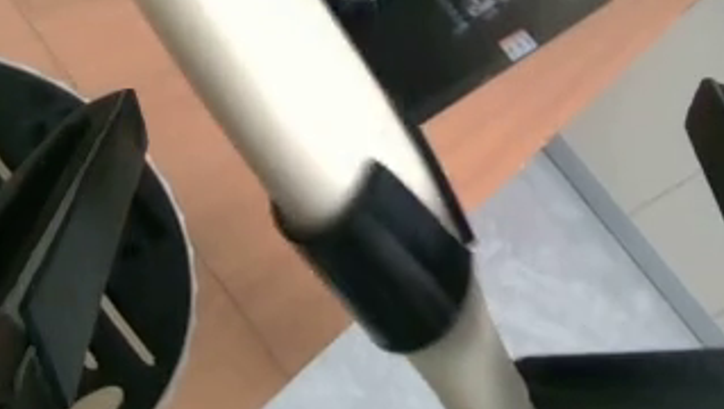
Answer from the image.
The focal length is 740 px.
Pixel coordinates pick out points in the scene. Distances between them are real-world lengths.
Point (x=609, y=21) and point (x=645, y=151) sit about 0.94 m from each other.
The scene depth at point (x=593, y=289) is 1.94 m.
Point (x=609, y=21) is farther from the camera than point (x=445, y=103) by 0.31 m.
